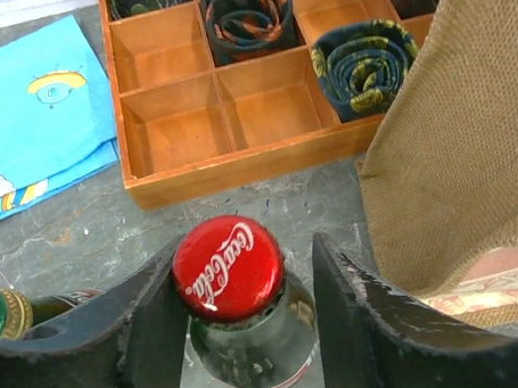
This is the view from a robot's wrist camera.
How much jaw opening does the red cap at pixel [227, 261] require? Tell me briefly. 0.029 meters, roughly.
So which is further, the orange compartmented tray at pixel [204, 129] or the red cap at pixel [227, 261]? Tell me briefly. I'd go with the orange compartmented tray.
